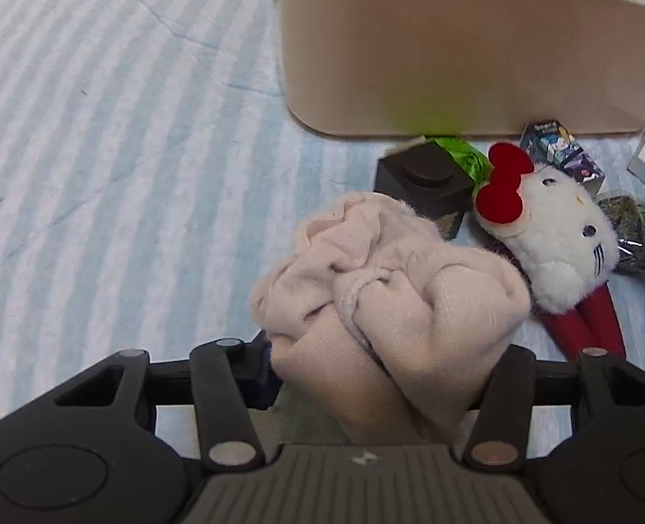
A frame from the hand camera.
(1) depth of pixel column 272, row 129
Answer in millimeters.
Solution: 234 millimeters.
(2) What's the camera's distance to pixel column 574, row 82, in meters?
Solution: Roughly 0.201 meters.
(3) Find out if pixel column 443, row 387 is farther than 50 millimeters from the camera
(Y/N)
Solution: Y
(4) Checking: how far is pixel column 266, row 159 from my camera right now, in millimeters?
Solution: The depth is 224 millimeters.
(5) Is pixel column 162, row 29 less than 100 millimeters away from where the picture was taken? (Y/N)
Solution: N
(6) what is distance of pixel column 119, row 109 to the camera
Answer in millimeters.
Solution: Around 227 millimeters.
